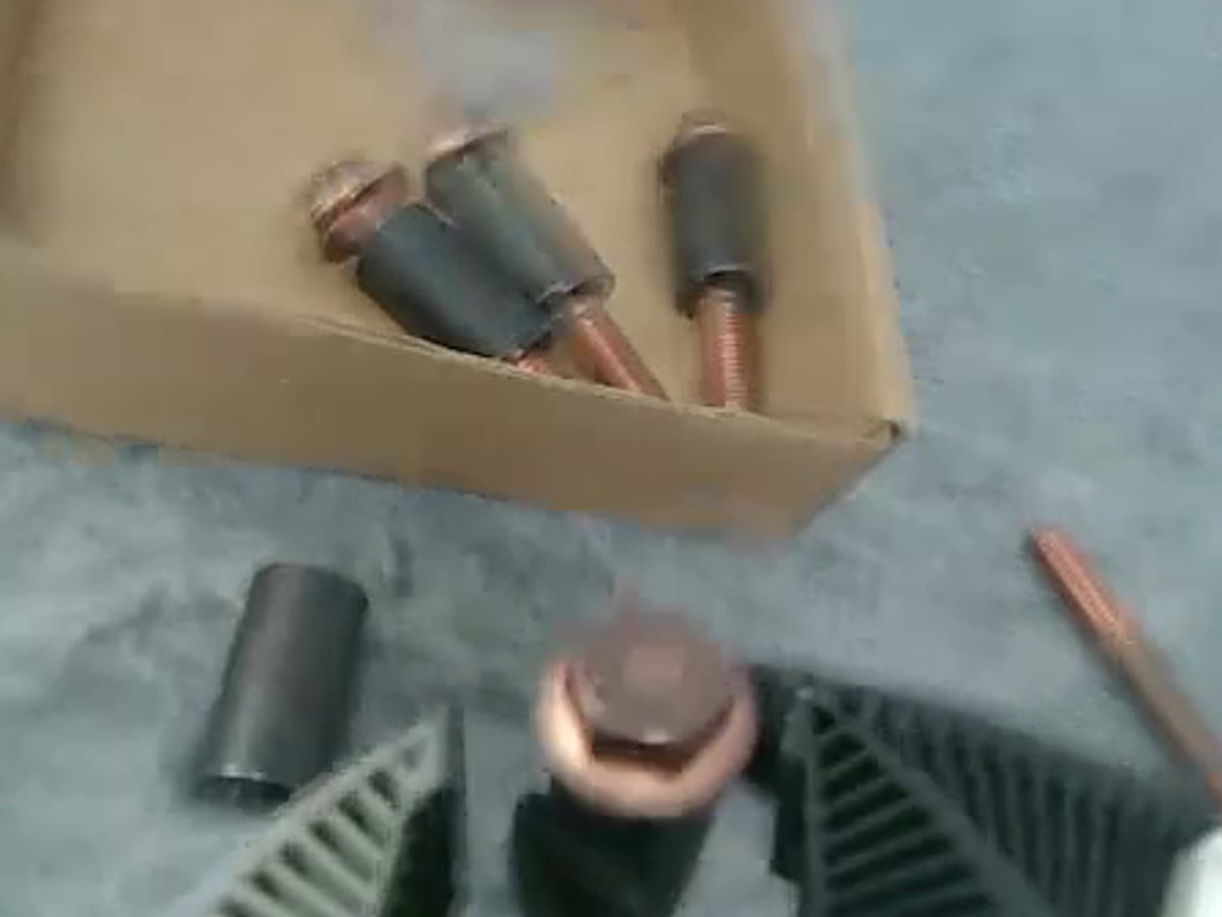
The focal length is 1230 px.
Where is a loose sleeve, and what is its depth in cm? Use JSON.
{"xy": [282, 683], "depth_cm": 15.2}
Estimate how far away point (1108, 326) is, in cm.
24.9
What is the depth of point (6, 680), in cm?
14.8
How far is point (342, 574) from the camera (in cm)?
16.9
